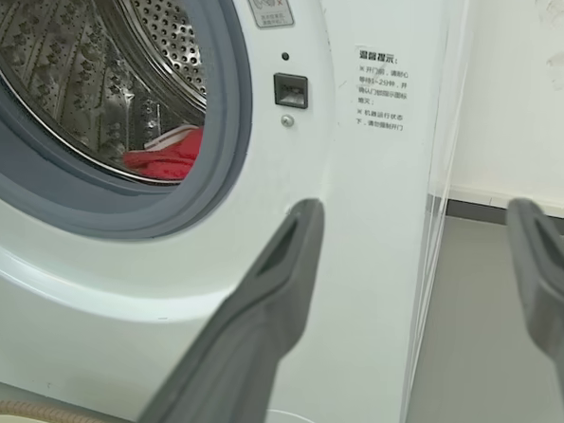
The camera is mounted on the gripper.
(1) Tell me the distance between the camera and the clothes near (167, 156). In metres, please.
Solution: 0.604
(2) How far off is the point at (78, 407) from whoever took this picture in metres?
Solution: 0.692
(3) How much farther than the point at (211, 34) is the point at (329, 382) from the camera in metres?
Solution: 0.136
(4) What's the extra depth of the point at (528, 84) beyond the point at (130, 168) in metres?
Solution: 0.188
(5) what's the gap in depth from the point at (259, 279) to the point at (108, 315)
In metres, please.
Solution: 0.425
(6) how far apart the point at (211, 34) and the clothes near (167, 156)
In metres, please.
Solution: 0.305
(7) In the actual world, the point at (259, 279) is how far from the point at (528, 84) in metres?
Solution: 0.843
